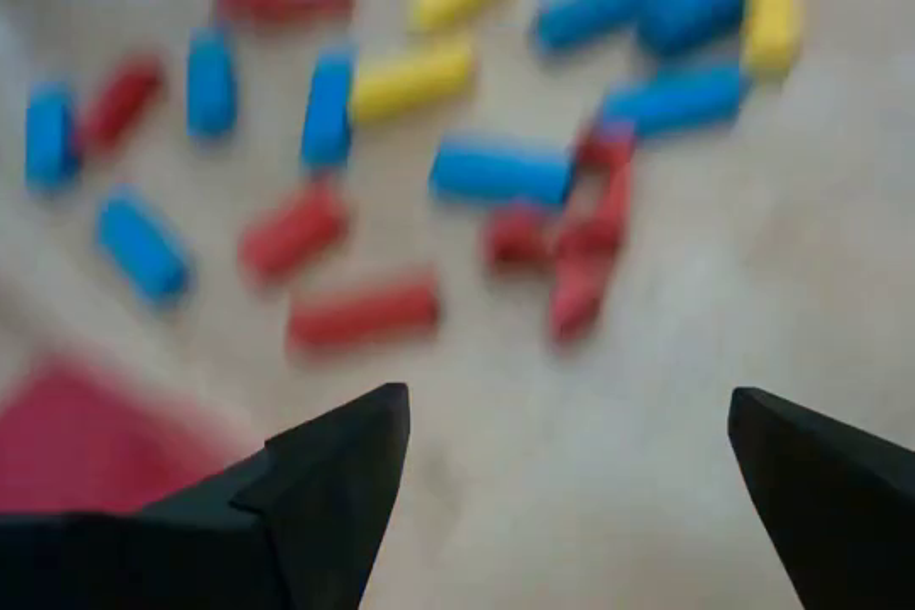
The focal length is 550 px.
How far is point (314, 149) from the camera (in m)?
0.323
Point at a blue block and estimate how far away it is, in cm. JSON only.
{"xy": [139, 243], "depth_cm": 31.5}
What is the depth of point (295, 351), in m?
0.288
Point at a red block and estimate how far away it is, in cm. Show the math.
Location: (302, 227)
Edges: (245, 266), (340, 200)
Apparent size = sqrt((340 - 245)^2 + (266 - 200)^2) = 116 px
Physical size: about 6.2 cm
Depth = focal length * physical size / apparent size = 550 * 6.2 / 116 = 29.4 cm
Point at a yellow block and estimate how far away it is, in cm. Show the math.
Location: (410, 82)
Edges: (351, 98), (475, 63)
Apparent size = sqrt((475 - 351)^2 + (98 - 63)^2) = 129 px
Physical size: about 7.8 cm
Depth = focal length * physical size / apparent size = 550 * 7.8 / 129 = 33.3 cm
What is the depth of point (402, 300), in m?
0.275
